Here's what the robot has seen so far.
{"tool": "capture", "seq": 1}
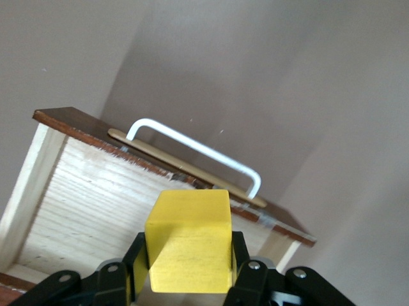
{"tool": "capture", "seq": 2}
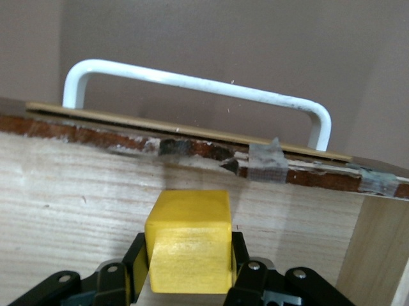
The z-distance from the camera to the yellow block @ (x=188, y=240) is 0.142 metres.
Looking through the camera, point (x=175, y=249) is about 0.144 metres away.
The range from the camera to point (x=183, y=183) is 0.191 metres.
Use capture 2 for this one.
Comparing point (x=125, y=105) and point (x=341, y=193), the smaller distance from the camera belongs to point (x=341, y=193).
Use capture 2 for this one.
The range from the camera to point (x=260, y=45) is 0.275 metres.
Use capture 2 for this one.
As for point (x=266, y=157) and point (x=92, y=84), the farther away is point (x=92, y=84).
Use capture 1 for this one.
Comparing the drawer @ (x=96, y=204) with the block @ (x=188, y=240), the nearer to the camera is the block.
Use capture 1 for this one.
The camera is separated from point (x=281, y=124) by 0.426 metres.
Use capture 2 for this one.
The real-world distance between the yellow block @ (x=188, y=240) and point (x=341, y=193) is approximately 0.138 metres.
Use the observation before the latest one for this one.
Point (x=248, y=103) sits 0.412 metres from the camera.
